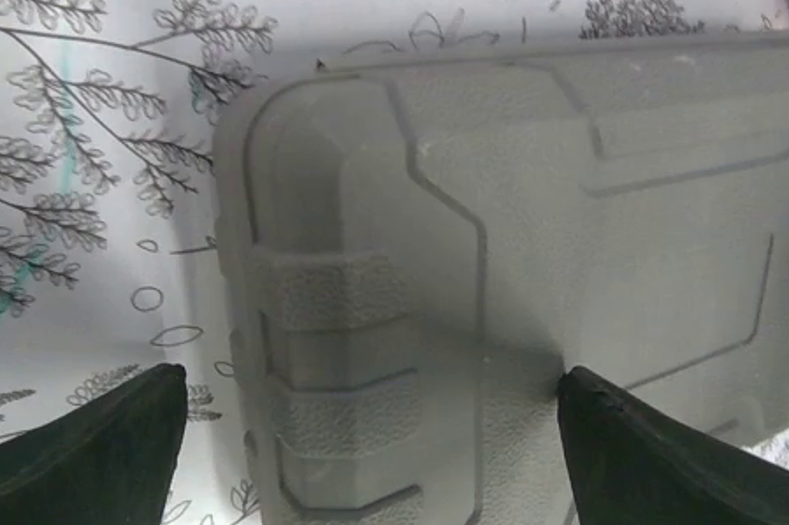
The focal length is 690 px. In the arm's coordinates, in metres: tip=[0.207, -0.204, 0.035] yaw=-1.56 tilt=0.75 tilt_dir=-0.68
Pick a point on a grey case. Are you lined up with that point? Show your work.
Grey case: at (448, 230)
Going straight down, the gripper lands at: (367, 377)
Gap right in the image ≈ 0.005 m
Gap up in the image ≈ 0.036 m
Image right, in the arm's axes = (cos(yaw), sin(yaw)) = (cos(-1.56), sin(-1.56)) = (0.011, -1.000)
Image up, in the arm's axes = (-sin(yaw), cos(yaw)) = (1.000, 0.011)
Move = gap right · image right + gap up · image up = 0.005 · (0.011, -1.000) + 0.036 · (1.000, 0.011) = (0.036, -0.005) m
Goal = tip + move = (0.207, -0.204) + (0.036, -0.005) = (0.243, -0.209) m
Distance to move = √(0.036² + (-0.005)²) = 0.036 m
Lined up (within 0.02 m)? 0.036 ≥ 0.02, so no
